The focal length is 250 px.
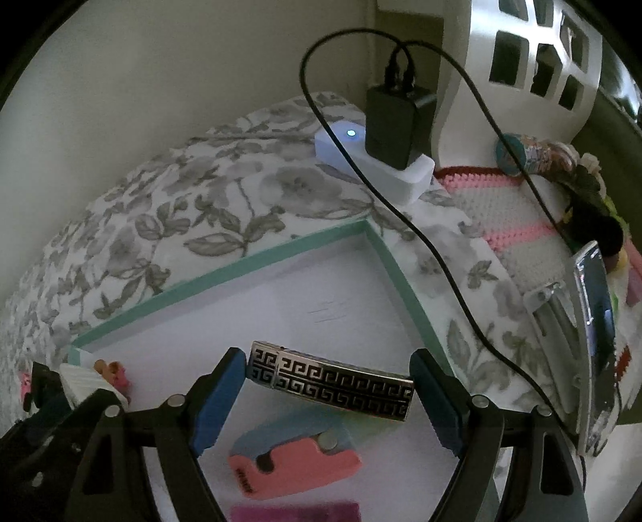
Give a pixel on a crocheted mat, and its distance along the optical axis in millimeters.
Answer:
(501, 209), 210 millimeters

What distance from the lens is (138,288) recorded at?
0.187m

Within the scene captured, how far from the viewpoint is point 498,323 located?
0.488 ft

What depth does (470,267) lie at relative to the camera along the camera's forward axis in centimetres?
17.1

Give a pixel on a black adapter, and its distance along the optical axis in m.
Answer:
[391, 124], 0.150 m

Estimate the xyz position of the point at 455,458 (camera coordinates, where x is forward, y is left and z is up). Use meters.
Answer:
(0.110, -0.081, -0.110)

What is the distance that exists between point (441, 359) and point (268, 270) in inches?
4.90

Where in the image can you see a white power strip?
(373, 160)

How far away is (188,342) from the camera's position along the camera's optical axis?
0.159 meters

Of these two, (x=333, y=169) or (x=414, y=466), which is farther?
(x=333, y=169)

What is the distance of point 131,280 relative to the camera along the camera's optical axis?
0.192 meters

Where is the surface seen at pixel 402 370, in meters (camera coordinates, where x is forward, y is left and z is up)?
(0.141, -0.048, -0.054)

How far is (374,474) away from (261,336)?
0.115 m

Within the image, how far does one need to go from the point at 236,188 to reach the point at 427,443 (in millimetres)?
272

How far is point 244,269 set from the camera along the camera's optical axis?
0.159m

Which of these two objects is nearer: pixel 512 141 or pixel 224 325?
pixel 224 325

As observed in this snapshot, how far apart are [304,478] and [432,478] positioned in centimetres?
8.0

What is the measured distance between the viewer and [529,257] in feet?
0.598

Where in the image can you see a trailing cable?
[439,258]

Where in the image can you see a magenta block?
(296, 514)

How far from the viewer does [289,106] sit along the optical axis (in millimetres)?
317

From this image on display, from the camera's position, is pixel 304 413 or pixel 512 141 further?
pixel 512 141
